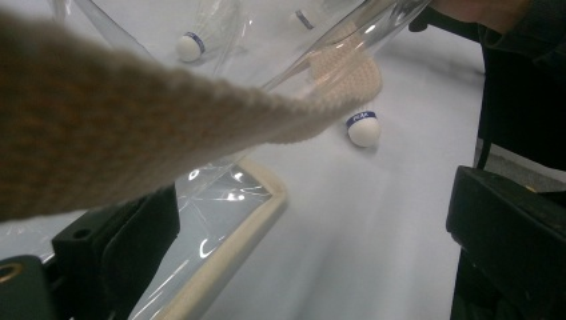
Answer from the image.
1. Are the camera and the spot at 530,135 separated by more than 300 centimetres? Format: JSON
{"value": false}
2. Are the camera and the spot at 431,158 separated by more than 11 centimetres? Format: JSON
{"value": true}
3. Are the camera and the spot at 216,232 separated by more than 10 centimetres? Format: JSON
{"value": true}
